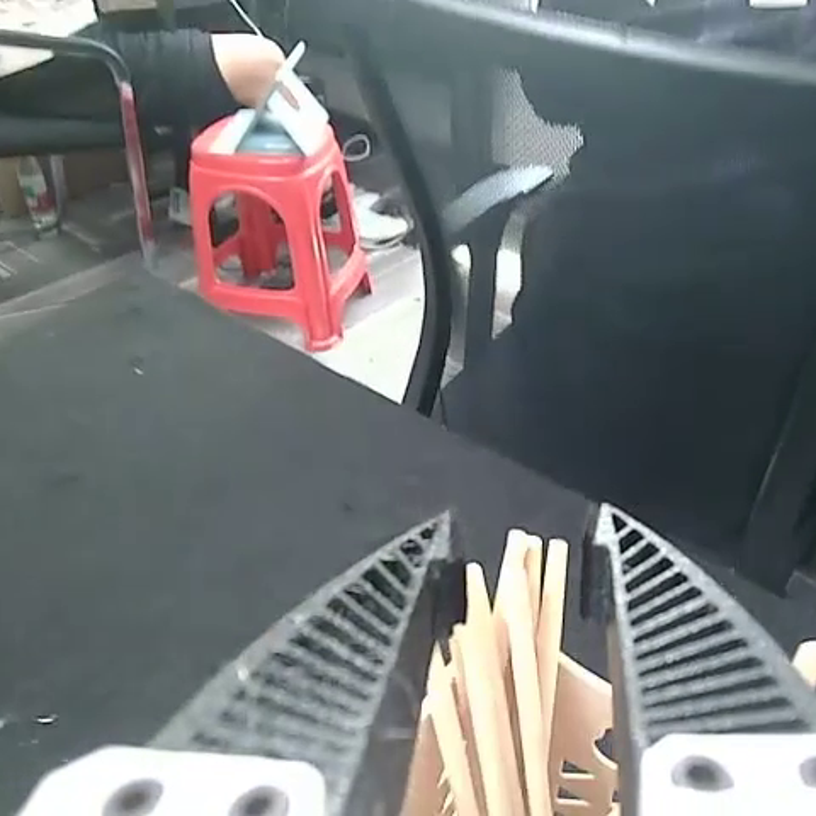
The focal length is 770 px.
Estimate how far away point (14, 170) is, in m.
1.605
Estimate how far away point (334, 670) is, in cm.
9.3
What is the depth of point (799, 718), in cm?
8.5
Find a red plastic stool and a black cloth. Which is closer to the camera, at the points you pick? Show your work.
Red plastic stool: pixel (283, 186), depth ≈ 118.6 cm
Black cloth: pixel (187, 475), depth ≈ 43.8 cm
Comparison: 43.8 < 118.6
Answer: black cloth
